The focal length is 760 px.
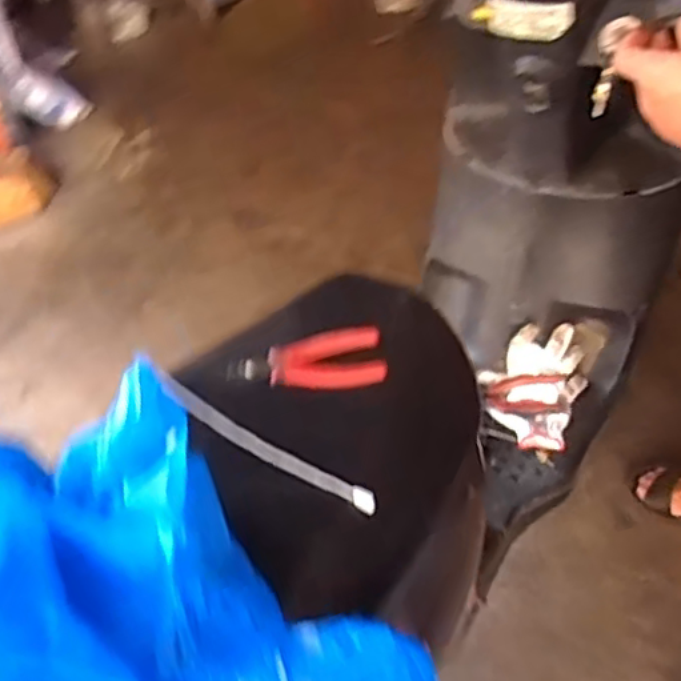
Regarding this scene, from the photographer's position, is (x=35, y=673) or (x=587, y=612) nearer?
(x=35, y=673)

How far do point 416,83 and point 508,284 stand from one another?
1819 millimetres

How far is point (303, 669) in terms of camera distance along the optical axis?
0.426m

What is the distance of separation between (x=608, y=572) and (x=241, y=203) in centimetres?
137.4

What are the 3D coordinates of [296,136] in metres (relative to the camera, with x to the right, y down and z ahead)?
(-0.153, -0.701, 2.641)

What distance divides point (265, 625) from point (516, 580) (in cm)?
98.6

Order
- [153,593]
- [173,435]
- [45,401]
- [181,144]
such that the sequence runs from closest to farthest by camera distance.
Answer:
1. [153,593]
2. [173,435]
3. [45,401]
4. [181,144]

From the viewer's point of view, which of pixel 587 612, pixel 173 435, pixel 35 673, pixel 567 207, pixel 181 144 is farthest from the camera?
pixel 181 144

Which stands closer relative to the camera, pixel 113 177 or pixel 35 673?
pixel 35 673

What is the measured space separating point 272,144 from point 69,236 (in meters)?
0.749

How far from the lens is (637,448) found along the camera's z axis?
148.9 cm

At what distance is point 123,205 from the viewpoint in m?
2.298

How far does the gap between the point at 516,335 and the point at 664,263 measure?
0.233m

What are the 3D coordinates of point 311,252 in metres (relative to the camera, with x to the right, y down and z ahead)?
(-0.077, -0.227, 1.976)

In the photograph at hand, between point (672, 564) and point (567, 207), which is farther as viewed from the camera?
point (672, 564)

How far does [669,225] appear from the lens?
42.95 inches

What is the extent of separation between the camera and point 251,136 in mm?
2560

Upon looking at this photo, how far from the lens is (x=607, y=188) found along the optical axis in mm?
1059

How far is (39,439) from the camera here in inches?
66.96

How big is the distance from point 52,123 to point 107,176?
0.501 metres

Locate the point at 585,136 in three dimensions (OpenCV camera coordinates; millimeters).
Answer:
(322, -268, 1019)

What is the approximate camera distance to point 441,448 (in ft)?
2.157

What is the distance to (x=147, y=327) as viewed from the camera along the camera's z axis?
185.7 cm
